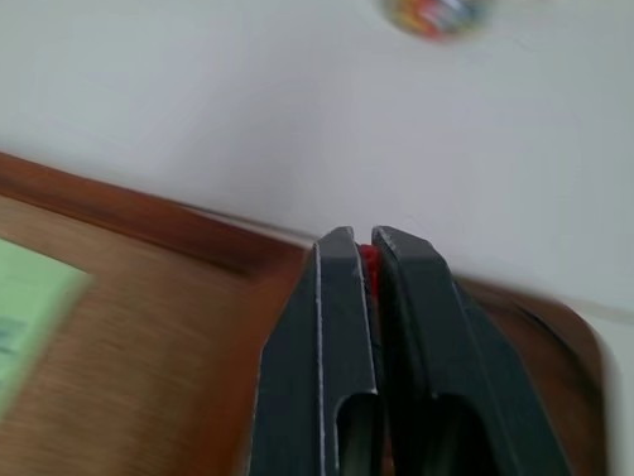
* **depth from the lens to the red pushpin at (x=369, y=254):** 8.8 cm.
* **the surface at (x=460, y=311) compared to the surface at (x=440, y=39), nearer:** The surface at (x=460, y=311).
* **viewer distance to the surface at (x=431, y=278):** 7.5 cm.
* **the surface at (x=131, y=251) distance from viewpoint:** 18.7 cm.
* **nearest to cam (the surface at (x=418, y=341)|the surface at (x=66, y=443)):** The surface at (x=418, y=341).
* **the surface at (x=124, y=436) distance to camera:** 15.5 cm.
